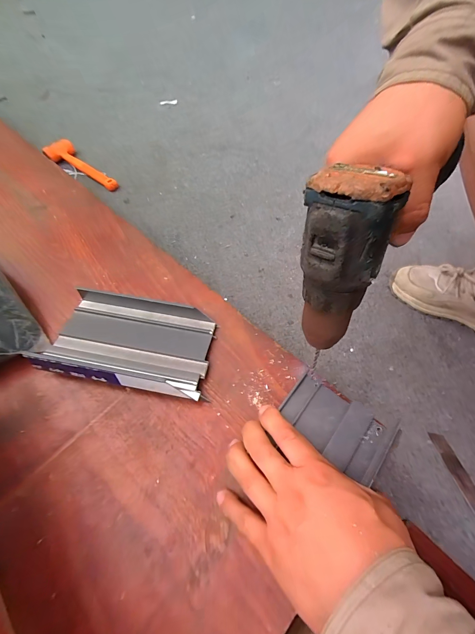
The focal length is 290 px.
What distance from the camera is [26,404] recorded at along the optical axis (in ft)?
1.035

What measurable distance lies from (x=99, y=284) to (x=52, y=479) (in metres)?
0.239

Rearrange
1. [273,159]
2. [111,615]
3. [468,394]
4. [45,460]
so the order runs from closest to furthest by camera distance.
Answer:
[111,615] → [45,460] → [468,394] → [273,159]

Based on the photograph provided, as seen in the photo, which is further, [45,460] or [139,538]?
[45,460]

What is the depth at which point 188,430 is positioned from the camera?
0.301m

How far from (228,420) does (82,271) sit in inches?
11.77

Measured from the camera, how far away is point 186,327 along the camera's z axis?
0.356 m

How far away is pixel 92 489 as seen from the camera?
27.2 cm

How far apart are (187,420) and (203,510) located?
0.270 ft

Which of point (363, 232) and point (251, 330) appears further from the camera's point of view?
point (251, 330)

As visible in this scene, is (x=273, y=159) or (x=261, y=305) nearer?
(x=261, y=305)

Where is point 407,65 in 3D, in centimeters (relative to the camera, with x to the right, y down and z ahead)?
(11.2, -16.5, 18.8)

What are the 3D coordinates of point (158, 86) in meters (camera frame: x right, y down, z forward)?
(-0.319, -0.928, 1.151)

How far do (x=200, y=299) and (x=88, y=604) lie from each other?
1.013 ft

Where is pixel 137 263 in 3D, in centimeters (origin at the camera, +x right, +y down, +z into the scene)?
(-14.8, -7.9, 42.2)

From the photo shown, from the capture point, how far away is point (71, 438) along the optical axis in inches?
11.69

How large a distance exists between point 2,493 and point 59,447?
0.185 feet

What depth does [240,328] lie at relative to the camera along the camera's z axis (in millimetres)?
365

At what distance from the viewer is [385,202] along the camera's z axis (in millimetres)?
161

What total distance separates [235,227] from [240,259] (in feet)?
0.352

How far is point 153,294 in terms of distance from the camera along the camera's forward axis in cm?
39.5

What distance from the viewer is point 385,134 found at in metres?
0.190

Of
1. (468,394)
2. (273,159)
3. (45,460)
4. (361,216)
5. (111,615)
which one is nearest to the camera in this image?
(361,216)
